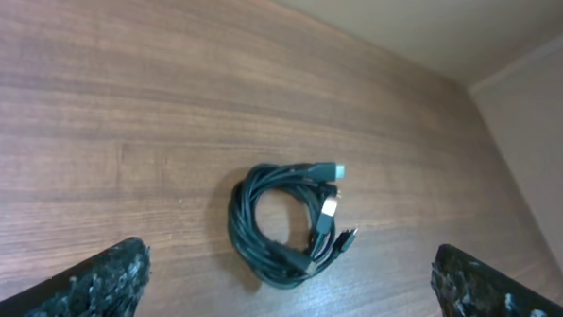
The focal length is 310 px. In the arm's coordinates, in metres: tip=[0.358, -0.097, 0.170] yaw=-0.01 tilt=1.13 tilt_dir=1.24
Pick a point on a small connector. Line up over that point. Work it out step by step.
Small connector: pixel (347, 237)
Where the gripper would land: (153, 305)
Gap right in the picture ≈ 0.148 m
Gap up in the picture ≈ 0.063 m
Picture right, in the arm's axes = (cos(yaw), sin(yaw)) = (cos(-0.01), sin(-0.01)) = (1.000, -0.010)
Picture up, in the arm's axes = (-sin(yaw), cos(yaw)) = (0.010, 1.000)
Move = gap right × picture right + gap up × picture up = 0.148 × (1.000, -0.010) + 0.063 × (0.010, 1.000) = (0.149, 0.062) m
Goal = tip + move = (0.358, -0.097) + (0.149, 0.062) = (0.507, -0.035) m
Distance to move = √(0.149² + 0.062²) = 0.161 m
Lined up before the move (within 0.02 m)? 0.161 ≥ 0.02, so no
